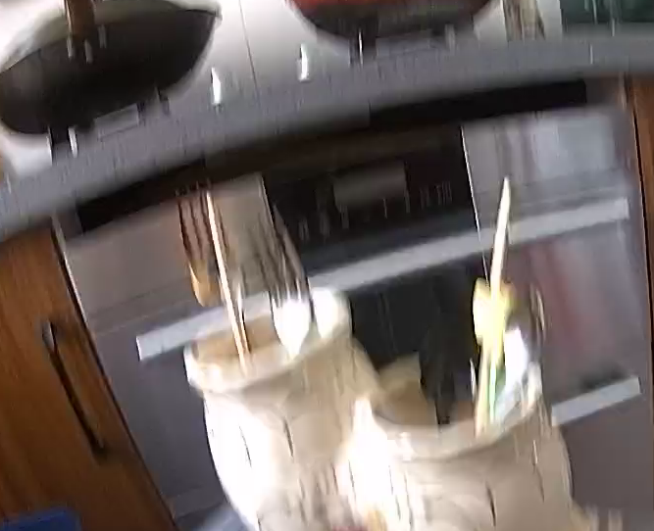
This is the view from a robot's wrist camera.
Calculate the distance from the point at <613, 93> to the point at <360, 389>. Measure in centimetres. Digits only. 51.5
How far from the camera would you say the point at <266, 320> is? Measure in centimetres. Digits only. 31.7
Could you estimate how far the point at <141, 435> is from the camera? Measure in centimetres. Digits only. 57.8
